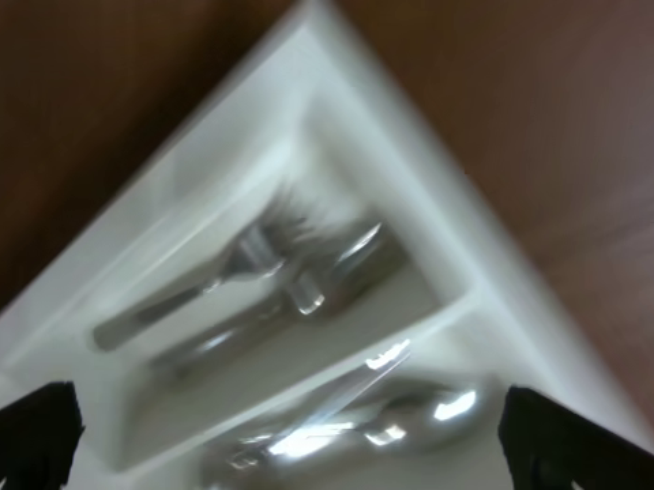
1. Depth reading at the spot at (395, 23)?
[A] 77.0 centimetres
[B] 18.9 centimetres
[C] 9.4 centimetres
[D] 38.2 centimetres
[B] 18.9 centimetres
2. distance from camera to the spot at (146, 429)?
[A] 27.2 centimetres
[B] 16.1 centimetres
[A] 27.2 centimetres
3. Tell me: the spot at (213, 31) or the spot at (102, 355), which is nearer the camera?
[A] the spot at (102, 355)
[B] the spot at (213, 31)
[B] the spot at (213, 31)
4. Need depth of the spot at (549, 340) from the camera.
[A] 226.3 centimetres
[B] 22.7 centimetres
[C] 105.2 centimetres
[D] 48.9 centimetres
[B] 22.7 centimetres
